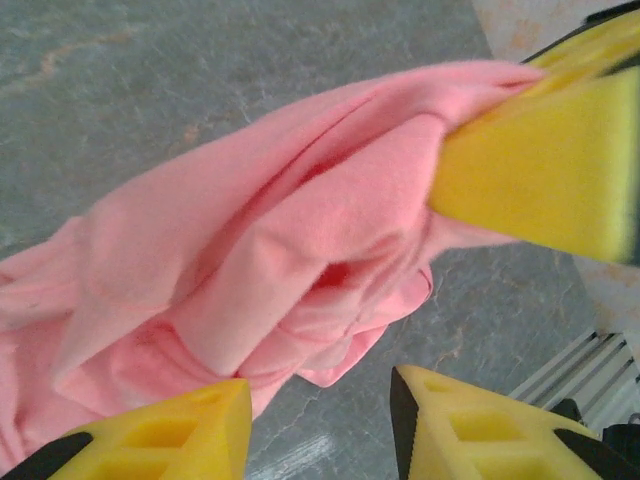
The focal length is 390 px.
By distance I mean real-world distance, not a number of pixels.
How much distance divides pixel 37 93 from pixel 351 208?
1.028ft

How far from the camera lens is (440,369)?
42.3 cm

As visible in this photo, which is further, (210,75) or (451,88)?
(210,75)

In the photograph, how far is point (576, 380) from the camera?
0.550 meters

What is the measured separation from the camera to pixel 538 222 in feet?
0.250

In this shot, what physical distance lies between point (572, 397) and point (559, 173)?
0.601 m

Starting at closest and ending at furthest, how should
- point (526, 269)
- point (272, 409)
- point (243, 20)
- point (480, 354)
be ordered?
point (272, 409) → point (243, 20) → point (480, 354) → point (526, 269)

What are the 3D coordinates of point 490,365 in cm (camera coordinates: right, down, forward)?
(20.9, 14.9, 46.6)

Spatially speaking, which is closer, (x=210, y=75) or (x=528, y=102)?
(x=528, y=102)

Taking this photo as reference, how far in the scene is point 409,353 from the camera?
0.407m

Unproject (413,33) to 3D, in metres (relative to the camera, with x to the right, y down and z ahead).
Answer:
(0.141, -0.297, 0.559)

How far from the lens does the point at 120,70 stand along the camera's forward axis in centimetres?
32.6

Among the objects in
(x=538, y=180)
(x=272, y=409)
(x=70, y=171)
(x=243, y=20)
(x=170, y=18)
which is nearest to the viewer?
(x=538, y=180)

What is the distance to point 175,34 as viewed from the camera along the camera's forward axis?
0.361 meters

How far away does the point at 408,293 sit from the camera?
1.287ft

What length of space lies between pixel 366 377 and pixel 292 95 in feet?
0.970

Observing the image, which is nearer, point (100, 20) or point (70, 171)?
point (70, 171)

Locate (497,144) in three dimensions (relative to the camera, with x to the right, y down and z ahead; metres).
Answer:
(0.035, -0.019, 0.076)

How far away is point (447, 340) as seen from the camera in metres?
0.440

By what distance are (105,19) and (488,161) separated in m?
0.372

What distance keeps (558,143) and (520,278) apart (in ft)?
1.755

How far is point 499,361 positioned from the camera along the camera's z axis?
477mm

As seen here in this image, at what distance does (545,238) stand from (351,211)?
3.9 centimetres
